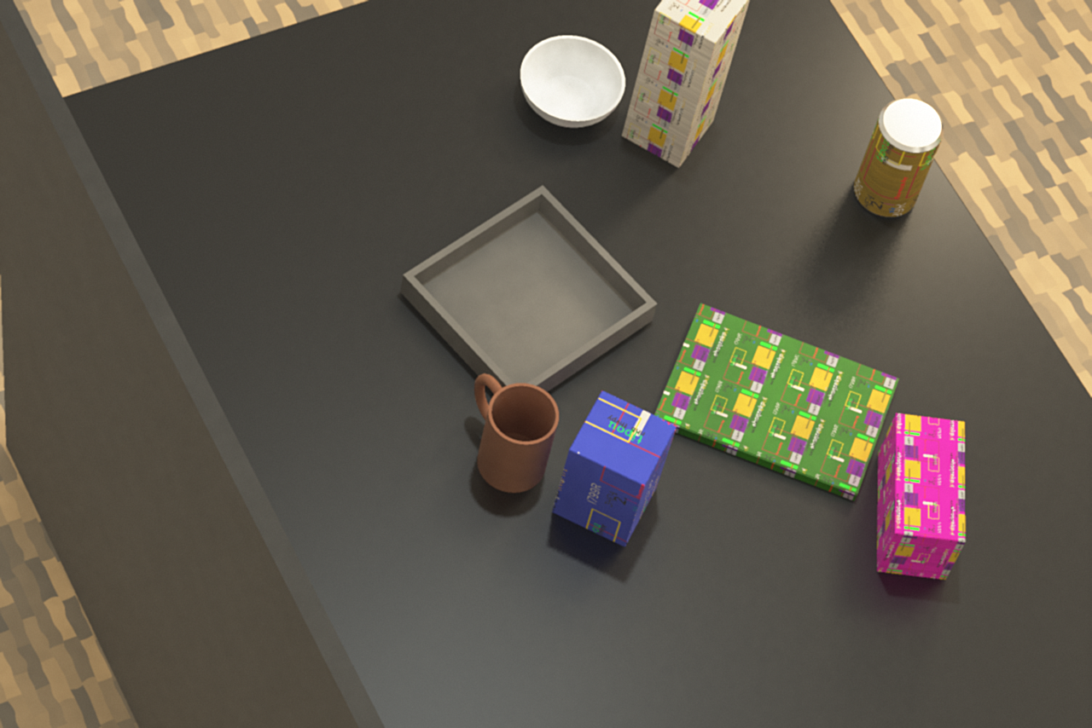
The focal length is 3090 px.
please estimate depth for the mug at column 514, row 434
2.95 metres.

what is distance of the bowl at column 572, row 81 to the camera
3.18 metres.

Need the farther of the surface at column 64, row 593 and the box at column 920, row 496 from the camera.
The surface at column 64, row 593.

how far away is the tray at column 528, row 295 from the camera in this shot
3.04 metres.

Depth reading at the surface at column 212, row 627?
2.96 metres.

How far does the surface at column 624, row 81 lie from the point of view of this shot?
3.14 metres.

